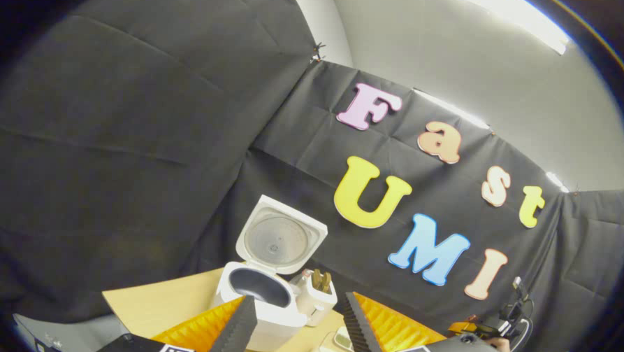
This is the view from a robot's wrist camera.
Along the viewing direction, how far away is pixel [334, 74]?
Around 134.4 cm.
Along the viewing direction, how far away is pixel [162, 69]?
Around 56.4 cm.
Along the viewing direction, how far away is pixel [305, 173]?
Around 117.3 cm.
Along the viewing direction, how far away is pixel [339, 82]?
Around 131.4 cm.
Along the viewing direction, how far away is pixel [468, 290]?
Around 80.3 cm.
